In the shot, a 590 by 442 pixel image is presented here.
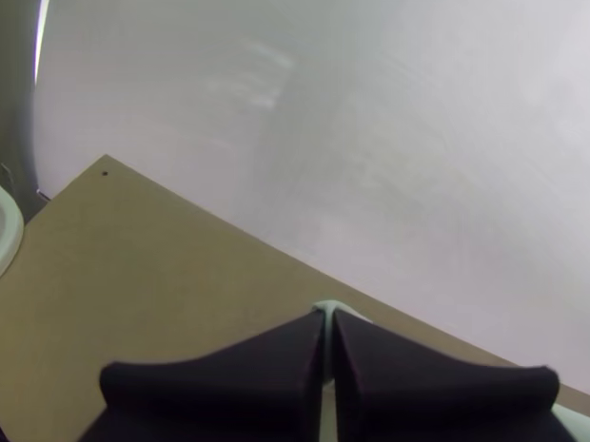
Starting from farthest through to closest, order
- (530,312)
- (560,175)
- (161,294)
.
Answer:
1. (530,312)
2. (560,175)
3. (161,294)

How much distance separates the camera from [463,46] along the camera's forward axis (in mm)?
320

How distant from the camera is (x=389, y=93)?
0.372m

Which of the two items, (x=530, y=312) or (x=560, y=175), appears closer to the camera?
(x=560, y=175)

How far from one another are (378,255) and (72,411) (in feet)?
1.484

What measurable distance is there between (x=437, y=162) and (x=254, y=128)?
24.9 cm

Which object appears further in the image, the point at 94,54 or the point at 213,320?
the point at 94,54

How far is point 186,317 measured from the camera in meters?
0.264

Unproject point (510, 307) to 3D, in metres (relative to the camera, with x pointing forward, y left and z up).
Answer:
(0.491, -0.391, -0.157)

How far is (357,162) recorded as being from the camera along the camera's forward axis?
428 millimetres

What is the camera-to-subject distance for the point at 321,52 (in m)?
0.359

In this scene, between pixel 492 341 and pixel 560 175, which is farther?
pixel 492 341

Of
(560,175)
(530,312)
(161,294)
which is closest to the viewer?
(161,294)

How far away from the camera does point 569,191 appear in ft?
1.175

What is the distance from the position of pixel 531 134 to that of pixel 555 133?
0.127ft

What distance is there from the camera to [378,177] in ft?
1.423

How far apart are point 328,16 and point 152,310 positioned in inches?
14.29

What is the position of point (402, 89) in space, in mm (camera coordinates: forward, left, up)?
(366, -128, 163)

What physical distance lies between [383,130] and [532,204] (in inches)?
9.90

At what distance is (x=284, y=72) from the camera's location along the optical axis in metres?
0.381

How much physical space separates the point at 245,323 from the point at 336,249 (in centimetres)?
25.8

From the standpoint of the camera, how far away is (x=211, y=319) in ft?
0.892

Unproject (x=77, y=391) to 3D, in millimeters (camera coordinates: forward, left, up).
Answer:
(182, 168, -124)
